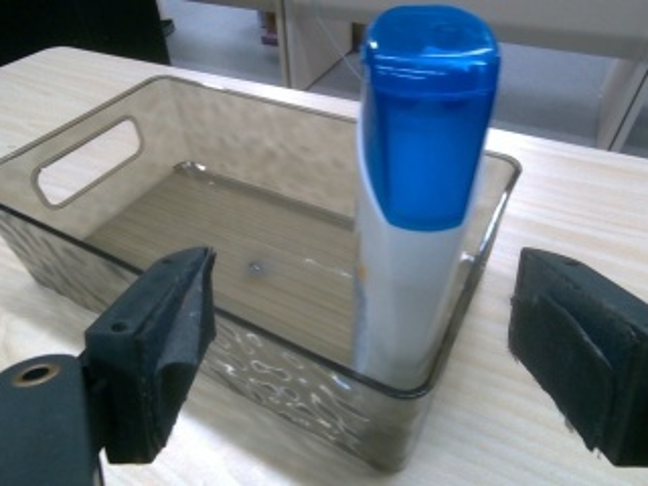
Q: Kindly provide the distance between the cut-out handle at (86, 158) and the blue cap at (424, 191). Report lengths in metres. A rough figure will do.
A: Roughly 0.37 metres
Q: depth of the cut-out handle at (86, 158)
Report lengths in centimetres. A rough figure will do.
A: Roughly 39 centimetres
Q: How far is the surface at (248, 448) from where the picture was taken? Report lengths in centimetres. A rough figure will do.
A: Roughly 21 centimetres
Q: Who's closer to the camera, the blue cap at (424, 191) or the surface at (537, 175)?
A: The blue cap at (424, 191)
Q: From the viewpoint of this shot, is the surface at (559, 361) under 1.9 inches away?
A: No
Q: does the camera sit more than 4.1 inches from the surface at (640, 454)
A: No
